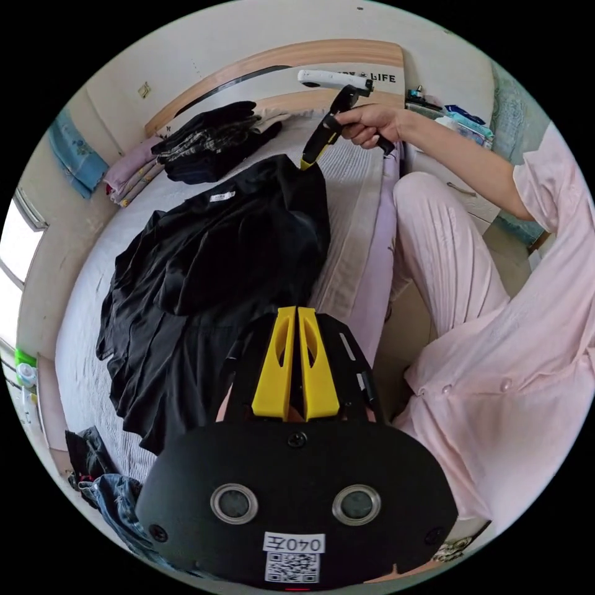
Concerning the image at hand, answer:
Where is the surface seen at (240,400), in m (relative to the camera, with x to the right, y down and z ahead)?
(-0.025, 0.040, 0.062)

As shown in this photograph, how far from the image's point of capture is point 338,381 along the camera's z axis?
7.2 cm

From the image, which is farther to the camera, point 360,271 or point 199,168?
point 199,168

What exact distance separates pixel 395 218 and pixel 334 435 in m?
0.441

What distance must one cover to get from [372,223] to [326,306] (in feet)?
0.713

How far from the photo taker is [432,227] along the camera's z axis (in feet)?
0.936

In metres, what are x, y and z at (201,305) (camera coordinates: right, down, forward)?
(-0.194, 0.004, 0.304)

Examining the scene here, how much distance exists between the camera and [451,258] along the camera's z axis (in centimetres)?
27.0

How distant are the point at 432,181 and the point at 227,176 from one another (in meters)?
0.719

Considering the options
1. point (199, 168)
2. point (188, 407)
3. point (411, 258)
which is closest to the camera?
point (188, 407)

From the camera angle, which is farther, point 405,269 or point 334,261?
point 405,269

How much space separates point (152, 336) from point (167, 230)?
317 millimetres

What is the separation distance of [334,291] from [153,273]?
1.657ft

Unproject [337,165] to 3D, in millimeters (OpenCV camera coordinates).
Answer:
(113, -431, 441)

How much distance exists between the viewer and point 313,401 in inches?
2.51

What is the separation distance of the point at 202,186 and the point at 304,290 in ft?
2.391

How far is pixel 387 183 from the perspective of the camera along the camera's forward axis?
0.386m

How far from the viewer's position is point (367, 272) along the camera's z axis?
0.300 meters

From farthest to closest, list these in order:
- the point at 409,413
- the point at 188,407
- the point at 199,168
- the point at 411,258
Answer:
the point at 199,168, the point at 411,258, the point at 409,413, the point at 188,407

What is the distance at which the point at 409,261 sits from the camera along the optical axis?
391 millimetres

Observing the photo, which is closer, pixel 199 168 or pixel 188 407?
pixel 188 407

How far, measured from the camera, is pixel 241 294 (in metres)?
0.312

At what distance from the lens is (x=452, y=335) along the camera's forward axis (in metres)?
0.278
